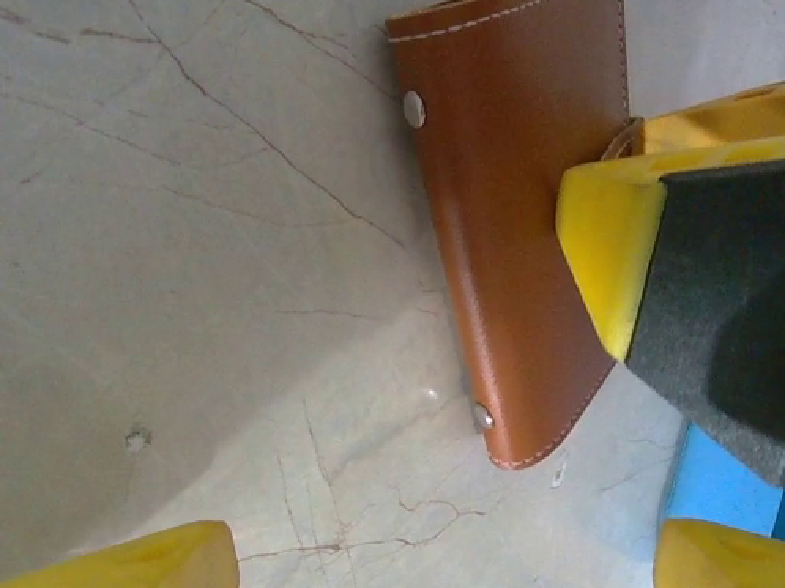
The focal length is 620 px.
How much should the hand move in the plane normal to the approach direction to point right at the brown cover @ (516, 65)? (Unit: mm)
You'd move 14 mm to the right and 64 mm up.
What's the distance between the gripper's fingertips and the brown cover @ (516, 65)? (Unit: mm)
That's about 89 mm.
